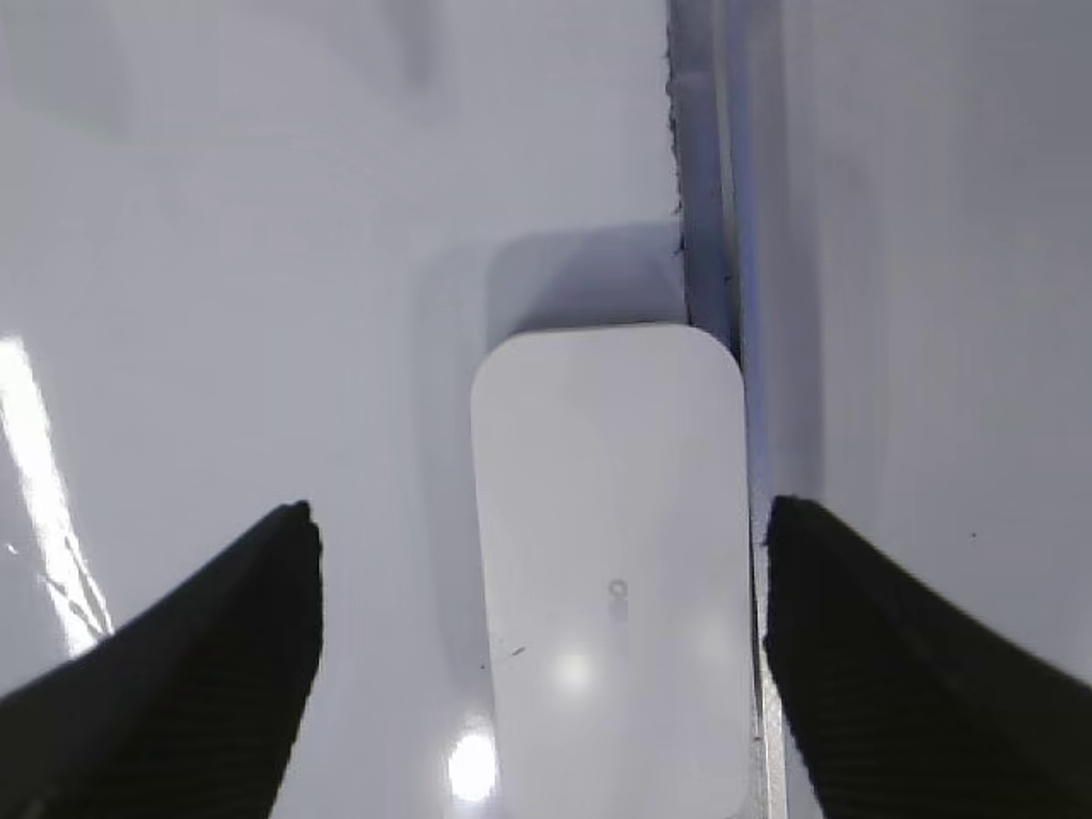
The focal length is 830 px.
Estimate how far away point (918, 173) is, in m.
0.206
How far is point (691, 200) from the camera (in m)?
0.204
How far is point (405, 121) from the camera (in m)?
0.198
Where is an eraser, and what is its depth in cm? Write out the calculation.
Position in the image: (611, 563)
Endpoints: (485, 579), (748, 568)
Size in the image = sqrt((748 - 485)**2 + (579 - 568)**2) = 263 px
True size ~ 6.3 cm
Distance = focal length * true size / size in the image = 830 * 6.3 / 263 = 19.9 cm
